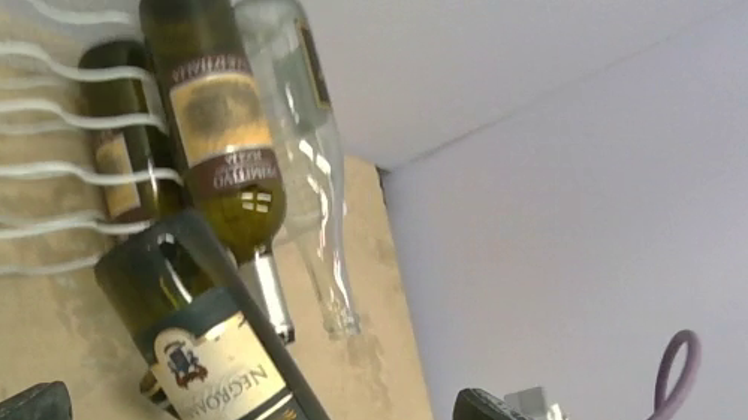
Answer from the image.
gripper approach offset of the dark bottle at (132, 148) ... 0.347 metres
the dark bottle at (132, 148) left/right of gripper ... left
